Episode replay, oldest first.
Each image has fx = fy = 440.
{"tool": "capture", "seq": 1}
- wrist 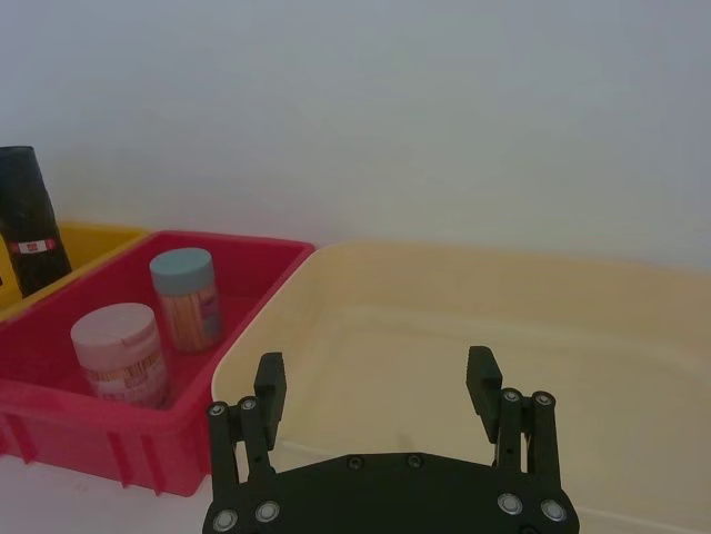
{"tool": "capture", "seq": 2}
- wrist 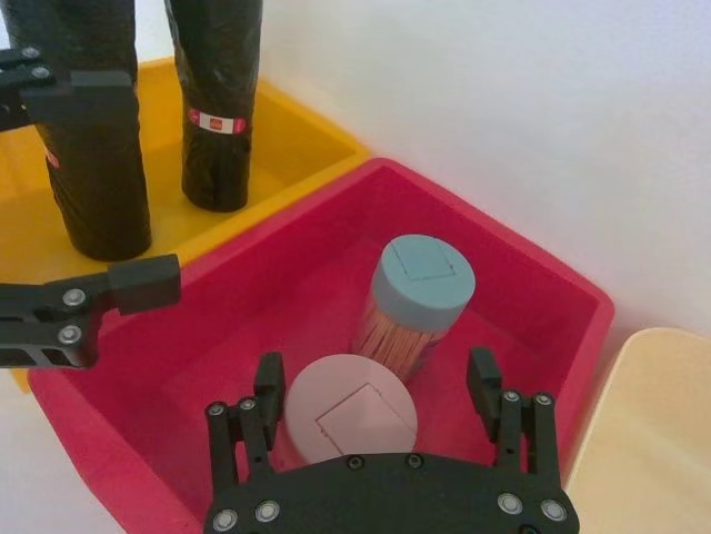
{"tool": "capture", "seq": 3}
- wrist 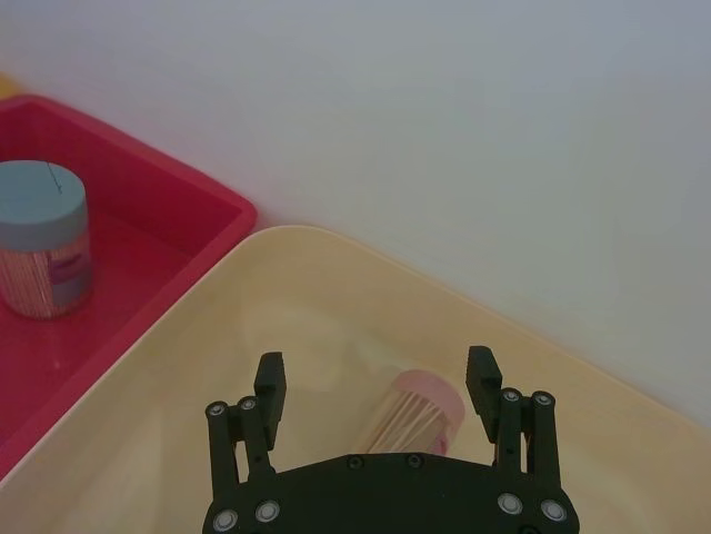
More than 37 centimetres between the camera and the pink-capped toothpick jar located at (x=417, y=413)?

No

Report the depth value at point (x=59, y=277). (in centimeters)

23.5 centimetres

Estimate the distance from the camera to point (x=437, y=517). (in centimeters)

9.7 centimetres

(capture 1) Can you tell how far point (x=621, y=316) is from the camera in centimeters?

33.9 centimetres

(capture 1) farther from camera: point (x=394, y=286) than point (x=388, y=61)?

Yes

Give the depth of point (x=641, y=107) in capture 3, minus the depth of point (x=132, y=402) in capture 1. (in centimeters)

-10.2 centimetres

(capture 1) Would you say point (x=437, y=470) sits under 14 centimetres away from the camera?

Yes

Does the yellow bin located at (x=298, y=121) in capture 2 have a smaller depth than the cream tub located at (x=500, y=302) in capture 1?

Yes

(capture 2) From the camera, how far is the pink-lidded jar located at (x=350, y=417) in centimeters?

15.4 centimetres

